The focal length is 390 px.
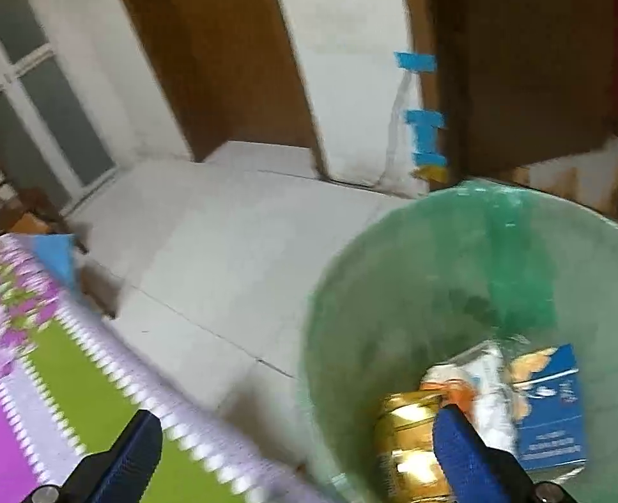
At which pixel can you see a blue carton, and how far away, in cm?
(551, 409), 24.2 cm

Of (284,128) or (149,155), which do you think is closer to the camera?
(284,128)

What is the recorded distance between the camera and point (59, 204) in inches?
84.27

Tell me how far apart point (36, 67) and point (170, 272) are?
163.0cm

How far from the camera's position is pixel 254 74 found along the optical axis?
1748mm

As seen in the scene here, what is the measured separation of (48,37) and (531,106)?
2456mm

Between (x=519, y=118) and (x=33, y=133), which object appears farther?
(x=33, y=133)

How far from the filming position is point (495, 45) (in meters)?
1.052

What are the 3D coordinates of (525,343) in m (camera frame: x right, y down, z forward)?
(0.197, 0.076, 0.311)

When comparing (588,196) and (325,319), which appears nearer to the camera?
(325,319)

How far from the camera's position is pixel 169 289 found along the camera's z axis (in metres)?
1.414

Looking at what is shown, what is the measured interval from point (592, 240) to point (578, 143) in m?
1.180

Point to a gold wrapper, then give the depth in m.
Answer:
(408, 454), 0.233 m

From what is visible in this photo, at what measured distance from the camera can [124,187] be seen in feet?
7.299

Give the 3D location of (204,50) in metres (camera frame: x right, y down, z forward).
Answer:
(-0.518, -1.053, 1.788)

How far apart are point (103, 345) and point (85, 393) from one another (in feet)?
0.123

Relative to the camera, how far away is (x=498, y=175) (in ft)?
4.550

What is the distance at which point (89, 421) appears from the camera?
18.0 centimetres

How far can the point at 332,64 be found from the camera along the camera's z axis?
4.058 ft
